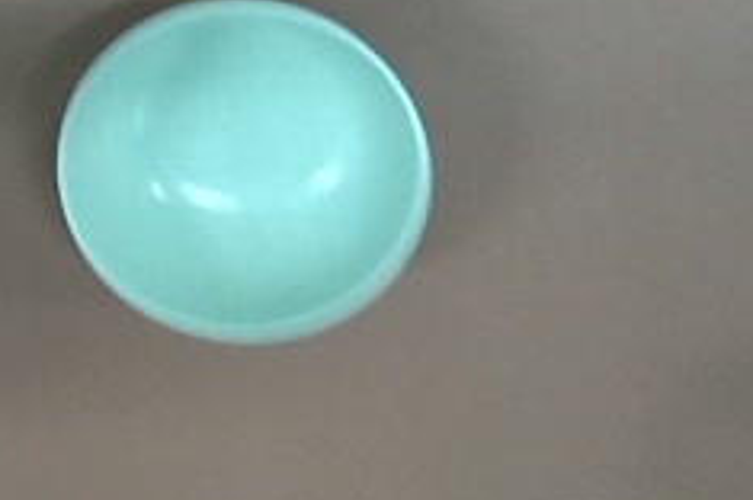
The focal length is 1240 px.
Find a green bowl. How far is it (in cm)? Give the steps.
Position in the image: (241, 161)
Opposite edges: (59, 169), (430, 169)
Size in pixels = 430 − 59 = 371 px
True size ≈ 14.1 cm
Distance from the camera = focal length × true size / size in pixels = 1240 × 14.1 / 371 = 47.1 cm
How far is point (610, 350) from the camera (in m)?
0.54
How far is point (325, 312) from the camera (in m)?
0.48
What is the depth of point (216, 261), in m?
0.50
